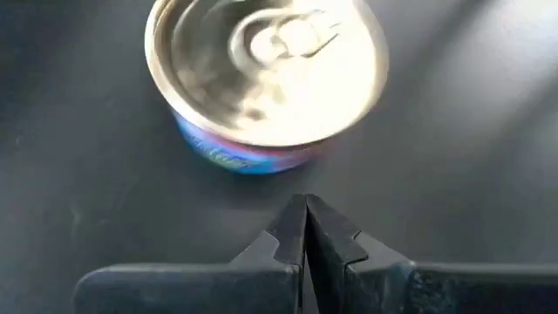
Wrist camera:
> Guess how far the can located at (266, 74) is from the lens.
around 95 millimetres
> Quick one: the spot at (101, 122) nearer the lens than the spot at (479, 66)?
yes
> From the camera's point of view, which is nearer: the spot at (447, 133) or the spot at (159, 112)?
the spot at (159, 112)
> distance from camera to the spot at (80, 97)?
around 129 millimetres
